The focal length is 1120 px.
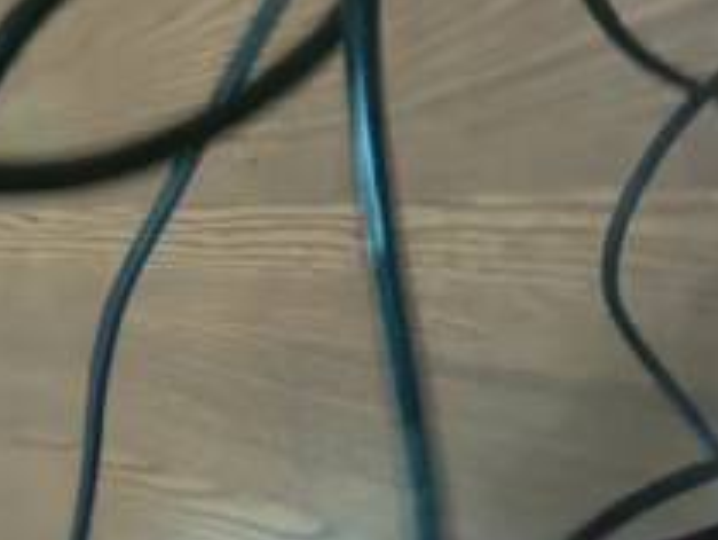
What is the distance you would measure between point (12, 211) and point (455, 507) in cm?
48.9

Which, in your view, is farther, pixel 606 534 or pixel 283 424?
pixel 283 424

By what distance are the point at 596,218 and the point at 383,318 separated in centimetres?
12.5

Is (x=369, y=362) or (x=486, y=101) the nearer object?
(x=486, y=101)

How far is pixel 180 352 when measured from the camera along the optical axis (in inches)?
26.71

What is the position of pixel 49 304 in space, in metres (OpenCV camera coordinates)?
(-0.231, 0.026, 0.811)

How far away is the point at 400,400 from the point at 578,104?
160mm

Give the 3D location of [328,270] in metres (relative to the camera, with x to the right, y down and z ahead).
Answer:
(-0.018, 0.000, 0.576)

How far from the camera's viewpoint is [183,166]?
0.664 m

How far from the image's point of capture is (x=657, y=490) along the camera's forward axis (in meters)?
0.442

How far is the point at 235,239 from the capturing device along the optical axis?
0.634 metres

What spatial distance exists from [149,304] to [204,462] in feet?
0.364

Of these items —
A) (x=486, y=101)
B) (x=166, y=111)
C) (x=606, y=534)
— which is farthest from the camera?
(x=166, y=111)

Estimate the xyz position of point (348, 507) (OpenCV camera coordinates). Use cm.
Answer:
(-0.7, 11.9, 56.8)

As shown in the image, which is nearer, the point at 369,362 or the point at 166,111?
the point at 369,362

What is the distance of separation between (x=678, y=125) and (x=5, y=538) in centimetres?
65.7

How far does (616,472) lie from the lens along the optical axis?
17.87 inches

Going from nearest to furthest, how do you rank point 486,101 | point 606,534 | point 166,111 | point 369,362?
point 606,534 < point 486,101 < point 369,362 < point 166,111

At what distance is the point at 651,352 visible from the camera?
44.3 cm

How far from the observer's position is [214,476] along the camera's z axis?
65.2cm

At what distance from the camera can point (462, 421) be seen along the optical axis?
0.511 metres

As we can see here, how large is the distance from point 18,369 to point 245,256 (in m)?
0.311

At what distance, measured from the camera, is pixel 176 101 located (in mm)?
678
